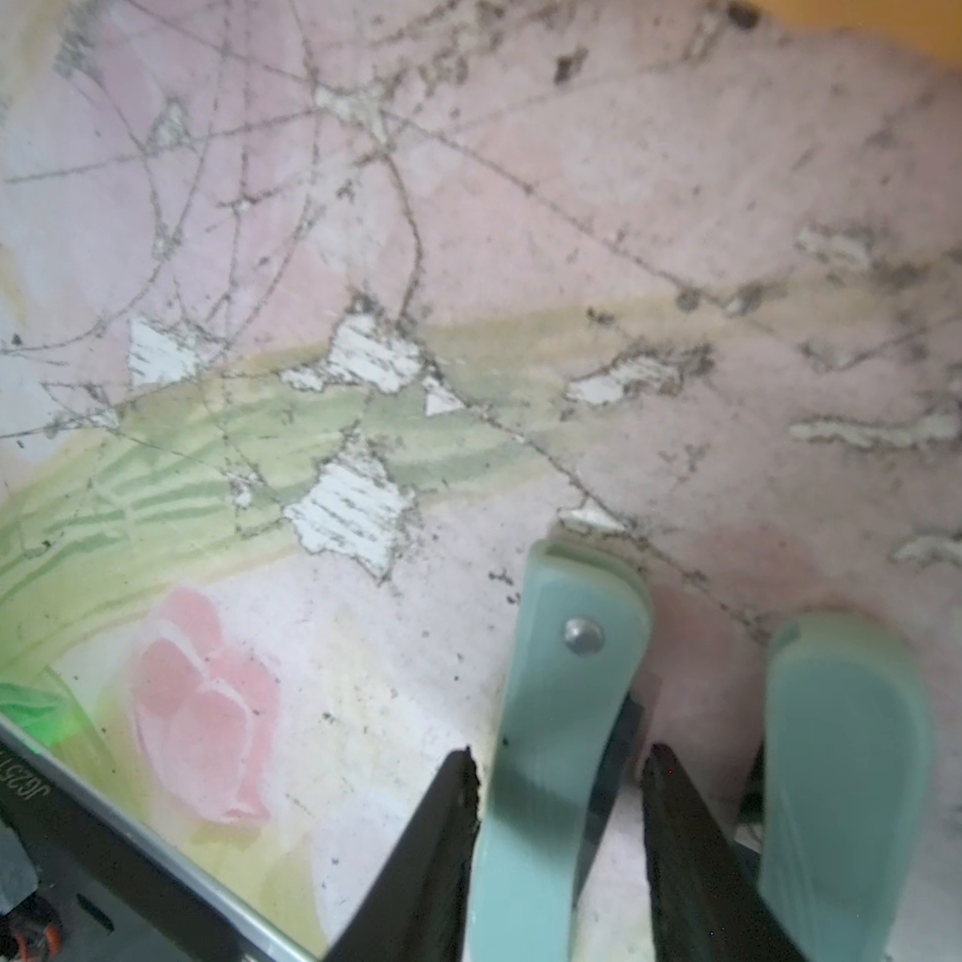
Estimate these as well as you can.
(1) gripper axis vs the fruit knife @ (565, 666): inside 4.7 cm? Return JSON.
Solution: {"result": true}
